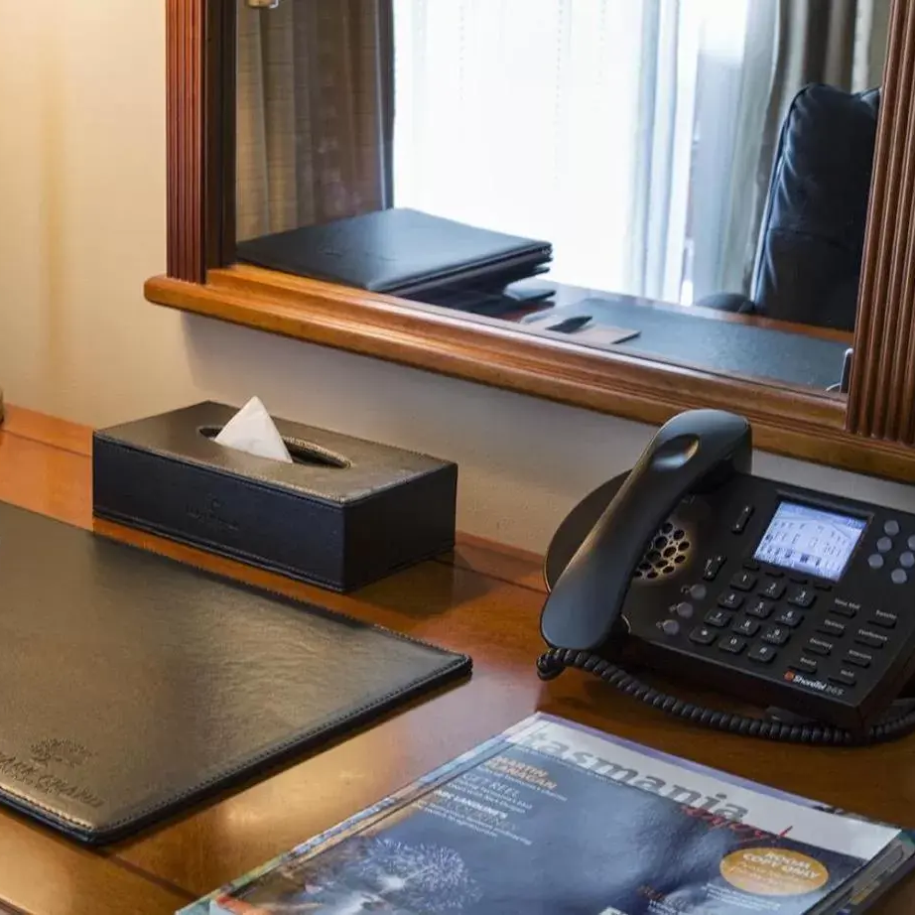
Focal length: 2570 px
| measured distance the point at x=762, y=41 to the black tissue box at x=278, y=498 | 41 centimetres |
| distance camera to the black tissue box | 164 centimetres |
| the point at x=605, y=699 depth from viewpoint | 150 centimetres |
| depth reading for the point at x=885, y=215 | 152 centimetres |
